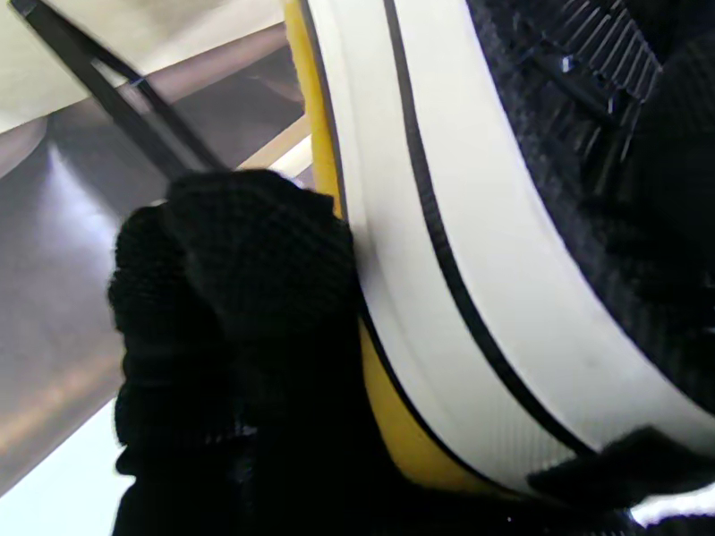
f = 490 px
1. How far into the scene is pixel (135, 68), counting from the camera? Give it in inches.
18.7 in
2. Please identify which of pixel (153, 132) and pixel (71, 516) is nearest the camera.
pixel (153, 132)
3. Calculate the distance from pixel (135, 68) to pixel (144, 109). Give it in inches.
1.7 in
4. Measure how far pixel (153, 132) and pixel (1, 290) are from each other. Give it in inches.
8.0 in
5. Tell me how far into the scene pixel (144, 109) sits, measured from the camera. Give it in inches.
19.9 in
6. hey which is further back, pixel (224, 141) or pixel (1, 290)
pixel (224, 141)
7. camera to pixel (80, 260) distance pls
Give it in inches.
17.7 in
